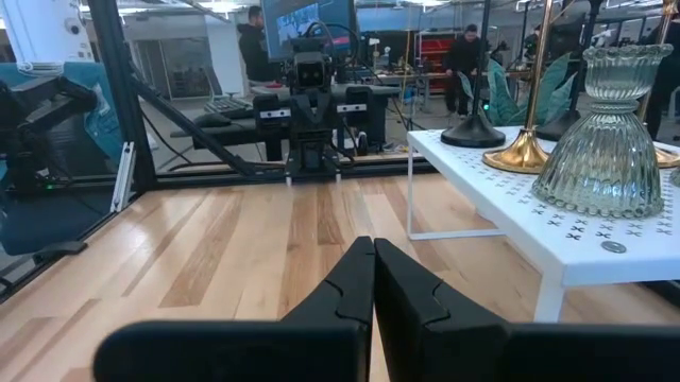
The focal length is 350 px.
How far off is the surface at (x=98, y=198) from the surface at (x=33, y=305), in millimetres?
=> 407
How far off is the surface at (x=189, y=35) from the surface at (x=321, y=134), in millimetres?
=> 4005
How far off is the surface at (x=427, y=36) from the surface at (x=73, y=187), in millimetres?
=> 4529
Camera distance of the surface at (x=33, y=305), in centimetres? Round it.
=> 39
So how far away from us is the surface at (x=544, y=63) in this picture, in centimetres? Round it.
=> 27
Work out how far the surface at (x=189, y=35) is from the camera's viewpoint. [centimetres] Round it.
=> 396
